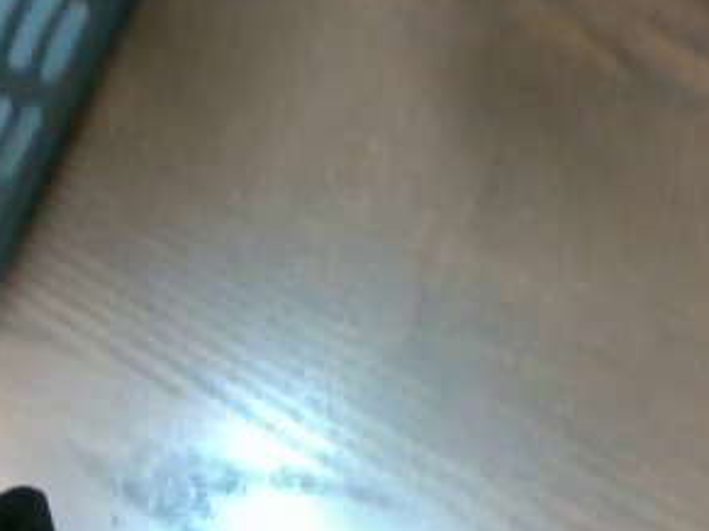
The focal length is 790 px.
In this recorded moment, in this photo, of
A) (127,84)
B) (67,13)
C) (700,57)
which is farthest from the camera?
(127,84)

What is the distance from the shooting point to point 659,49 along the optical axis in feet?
0.94

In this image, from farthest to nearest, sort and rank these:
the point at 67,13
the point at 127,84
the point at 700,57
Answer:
the point at 127,84 → the point at 700,57 → the point at 67,13

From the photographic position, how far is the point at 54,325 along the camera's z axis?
318 millimetres

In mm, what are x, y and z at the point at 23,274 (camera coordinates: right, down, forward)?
(-127, 3, 319)

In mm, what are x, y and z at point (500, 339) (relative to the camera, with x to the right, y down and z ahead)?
(56, 28, 298)

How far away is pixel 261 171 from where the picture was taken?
30.6cm

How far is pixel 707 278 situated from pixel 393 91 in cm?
13.9

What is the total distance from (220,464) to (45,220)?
0.381 feet

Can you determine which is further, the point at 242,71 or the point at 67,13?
the point at 242,71

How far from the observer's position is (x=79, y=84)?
0.30 metres

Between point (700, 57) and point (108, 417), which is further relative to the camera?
point (108, 417)

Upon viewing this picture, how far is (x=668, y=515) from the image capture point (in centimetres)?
29.4

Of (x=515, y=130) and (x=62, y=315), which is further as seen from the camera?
(x=62, y=315)

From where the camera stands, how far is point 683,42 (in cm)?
28.6

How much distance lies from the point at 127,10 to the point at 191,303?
11.4 cm

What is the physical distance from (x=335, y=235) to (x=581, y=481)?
0.13m

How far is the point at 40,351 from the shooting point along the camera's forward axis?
319mm

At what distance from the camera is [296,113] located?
0.30 meters

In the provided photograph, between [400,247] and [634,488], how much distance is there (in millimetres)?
129

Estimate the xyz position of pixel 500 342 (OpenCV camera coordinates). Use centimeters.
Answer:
(5.6, 2.9, 29.8)

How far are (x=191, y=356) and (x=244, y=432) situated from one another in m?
0.04

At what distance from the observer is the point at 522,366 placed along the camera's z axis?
29.8cm
